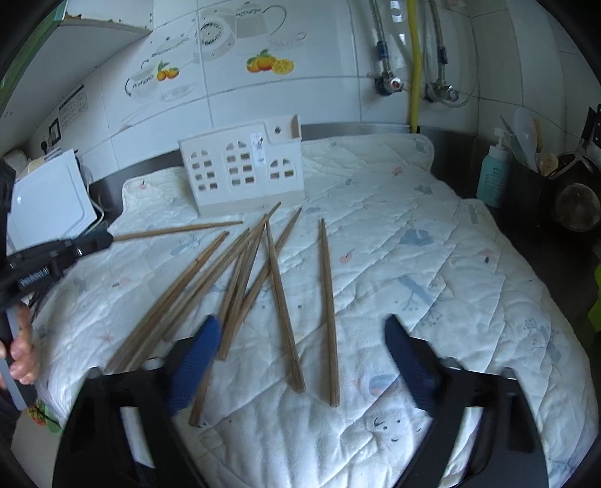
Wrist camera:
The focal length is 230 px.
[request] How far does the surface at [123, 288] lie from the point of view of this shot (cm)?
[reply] About 24.0 cm
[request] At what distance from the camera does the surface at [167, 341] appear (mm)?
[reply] About 177 mm
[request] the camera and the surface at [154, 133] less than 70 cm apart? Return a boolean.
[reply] True
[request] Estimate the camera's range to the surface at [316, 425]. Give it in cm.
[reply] About 11.5 cm
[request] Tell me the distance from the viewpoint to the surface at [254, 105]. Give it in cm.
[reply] About 41.6 cm
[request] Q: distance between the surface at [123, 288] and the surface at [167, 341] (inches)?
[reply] About 5.3 in
